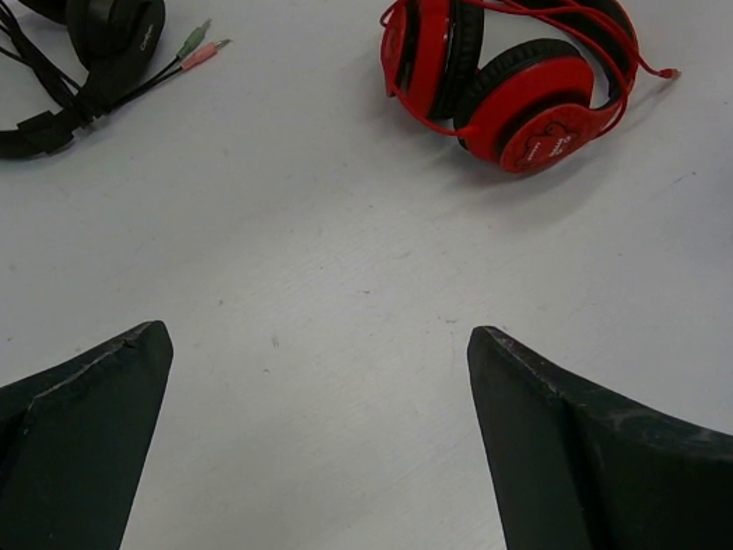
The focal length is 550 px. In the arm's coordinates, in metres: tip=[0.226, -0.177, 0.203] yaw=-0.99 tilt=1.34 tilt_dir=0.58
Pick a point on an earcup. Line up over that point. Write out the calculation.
Earcup: at (529, 53)
Spot straight below the gripper: (332, 448)
Error right in the image: about 0.117 m
Error up in the image: about 0.211 m
Image right, in the arm's axes = (cos(yaw), sin(yaw)) = (cos(-0.99), sin(-0.99)) = (0.549, -0.836)
Image up, in the arm's axes = (-sin(yaw), cos(yaw)) = (0.836, 0.549)
Move = error right * image right + error up * image up = 0.117 * (0.549, -0.836) + 0.211 * (0.836, 0.549) = (0.241, 0.018) m
Goal = tip + move = (0.226, -0.177) + (0.241, 0.018) = (0.467, -0.159) m
Length of the move = sqrt(0.241^2 + 0.018^2) = 0.242 m
Lined up already (within 0.02 m)? 0.242 >= 0.02, so no
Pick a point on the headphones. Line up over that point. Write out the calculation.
Headphones: at (522, 115)
Spot straight below the gripper: (332, 448)
Error right in the image: about 0.115 m
Error up in the image: about 0.182 m
Image right, in the arm's axes = (cos(yaw), sin(yaw)) = (cos(-0.99), sin(-0.99)) = (0.549, -0.836)
Image up, in the arm's axes = (-sin(yaw), cos(yaw)) = (0.836, 0.549)
Move = error right * image right + error up * image up = 0.115 * (0.549, -0.836) + 0.182 * (0.836, 0.549) = (0.215, 0.004) m
Goal = tip + move = (0.226, -0.177) + (0.215, 0.004) = (0.441, -0.173) m
Length of the move = sqrt(0.215^2 + 0.004^2) = 0.215 m
Lined up already (within 0.02 m)? 0.215 >= 0.02, so no
